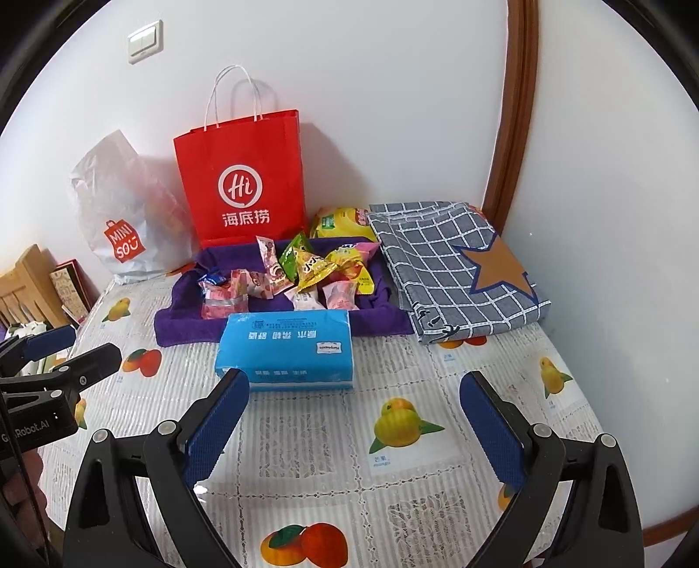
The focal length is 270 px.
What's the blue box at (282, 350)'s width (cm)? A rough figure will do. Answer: Approximately 9 centimetres.
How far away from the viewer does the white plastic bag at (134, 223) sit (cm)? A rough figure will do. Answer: It's about 37 centimetres away.
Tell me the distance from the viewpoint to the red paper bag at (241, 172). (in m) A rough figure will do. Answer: That's 0.40 metres.
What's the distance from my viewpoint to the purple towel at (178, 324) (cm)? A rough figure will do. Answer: The camera is 33 centimetres from the purple towel at (178, 324).
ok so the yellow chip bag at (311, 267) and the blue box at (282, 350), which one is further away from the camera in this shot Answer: The yellow chip bag is further.
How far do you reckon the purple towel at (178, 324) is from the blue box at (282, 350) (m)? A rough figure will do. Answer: Approximately 0.19 metres.
